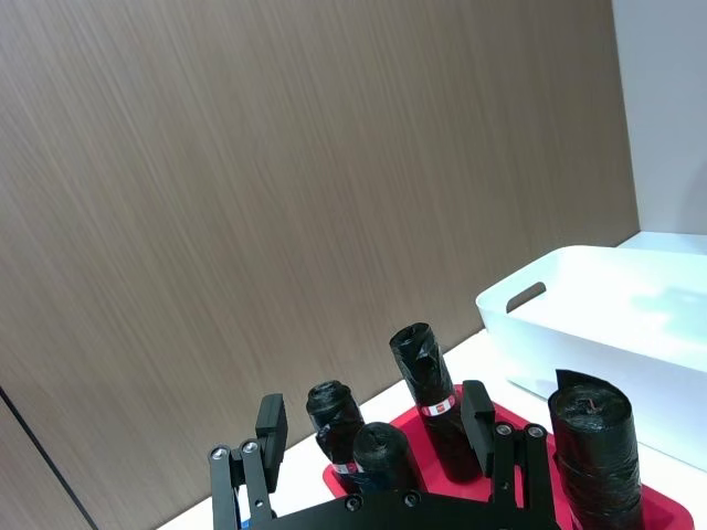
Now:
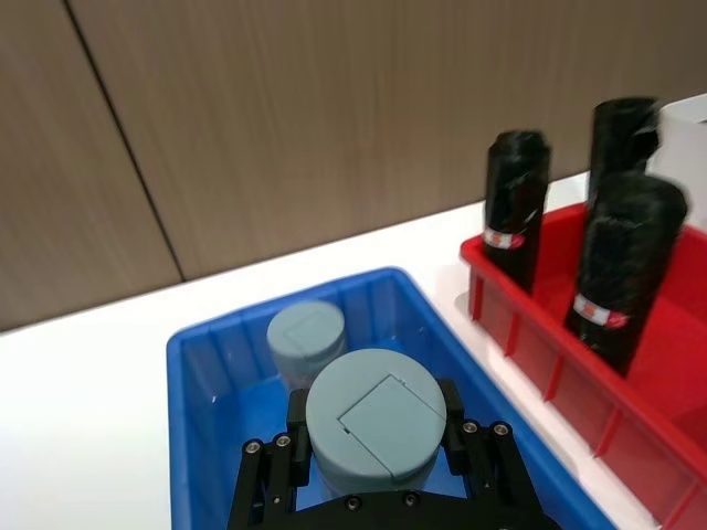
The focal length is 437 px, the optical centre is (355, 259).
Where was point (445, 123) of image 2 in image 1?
[320, 347]
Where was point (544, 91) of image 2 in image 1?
[396, 297]
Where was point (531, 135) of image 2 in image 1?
[333, 386]
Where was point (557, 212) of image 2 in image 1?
[403, 416]
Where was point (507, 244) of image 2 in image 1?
[346, 470]
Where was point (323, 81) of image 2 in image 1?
[205, 351]
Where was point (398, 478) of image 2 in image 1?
out of view
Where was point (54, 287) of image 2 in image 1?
out of view
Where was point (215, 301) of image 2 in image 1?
out of view
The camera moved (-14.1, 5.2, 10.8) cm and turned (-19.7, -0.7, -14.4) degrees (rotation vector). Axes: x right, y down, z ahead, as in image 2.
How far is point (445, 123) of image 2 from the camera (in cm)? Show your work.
Match in image 1: (320, 347)
Lens distortion: small
With the camera's turn undone = (320, 347) rotated by (19.7, 0.7, 14.4) degrees = (324, 186)
Parallax in x = 324 - 445 = -121 px
Pixels from centre = 324 - 355 = -31 px
Depth = (focal length * move right - pixels from centre * move ahead) / parallax = (437 * (-14.1) - (-31) * 10.8) / (-121) = (-6161.7 - (-334.8)) / (-121) = -5826.9 / (-121) = 48.2 cm
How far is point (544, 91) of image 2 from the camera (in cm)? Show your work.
Match in image 1: (396, 297)
Lens distortion: small
With the camera's turn undone = (396, 297) rotated by (19.7, 0.7, 14.4) degrees = (411, 156)
Parallax in x = 411 - 544 = -133 px
Pixels from centre = 411 - 355 = 56 px
Depth = (focal length * move right - pixels from centre * move ahead) / parallax = (437 * (-14.1) - 56 * 10.8) / (-133) = (-6161.7 - 604.8) / (-133) = -6766.5 / (-133) = 50.9 cm
